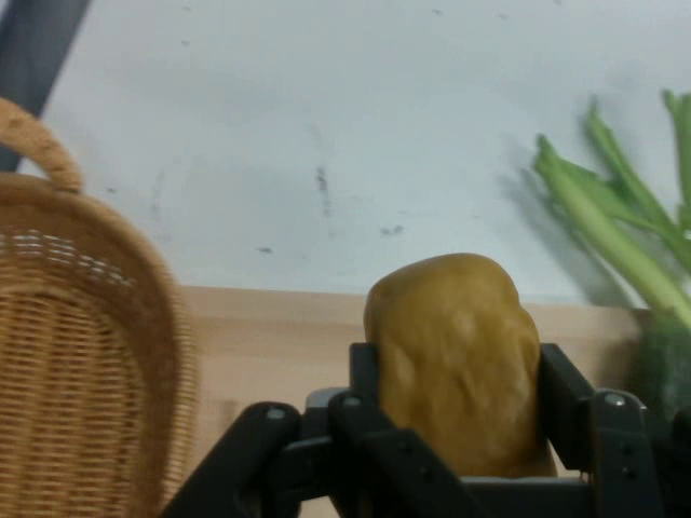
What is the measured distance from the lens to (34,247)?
0.39 meters

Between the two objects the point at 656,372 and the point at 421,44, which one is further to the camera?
the point at 421,44

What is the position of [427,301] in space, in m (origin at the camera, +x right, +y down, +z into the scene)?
(0.021, 0.011, 0.171)

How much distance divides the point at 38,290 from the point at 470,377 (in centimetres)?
32.8

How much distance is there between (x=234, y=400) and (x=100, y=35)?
12.32 inches

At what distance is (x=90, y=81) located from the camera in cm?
49.5

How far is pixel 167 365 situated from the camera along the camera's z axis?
34.4 centimetres

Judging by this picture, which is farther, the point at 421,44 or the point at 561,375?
the point at 421,44

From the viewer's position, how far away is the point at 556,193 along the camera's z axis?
417 mm

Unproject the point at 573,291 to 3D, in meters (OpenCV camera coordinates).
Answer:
(0.145, 0.021, 0.417)

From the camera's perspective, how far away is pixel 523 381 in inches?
6.37

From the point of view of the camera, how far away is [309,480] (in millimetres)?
131

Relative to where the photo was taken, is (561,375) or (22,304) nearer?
(561,375)

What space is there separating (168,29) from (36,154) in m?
0.22

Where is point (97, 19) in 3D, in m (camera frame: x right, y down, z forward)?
(-0.195, -0.188, 0.518)

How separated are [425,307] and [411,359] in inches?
0.57

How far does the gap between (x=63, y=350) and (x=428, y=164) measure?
0.868 ft

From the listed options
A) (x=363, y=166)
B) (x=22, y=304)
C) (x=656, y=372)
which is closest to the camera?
(x=656, y=372)

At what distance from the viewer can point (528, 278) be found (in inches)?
16.61

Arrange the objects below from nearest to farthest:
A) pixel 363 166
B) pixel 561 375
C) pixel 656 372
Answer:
pixel 561 375 → pixel 656 372 → pixel 363 166

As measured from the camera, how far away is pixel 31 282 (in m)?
0.41

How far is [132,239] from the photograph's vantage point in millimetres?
341
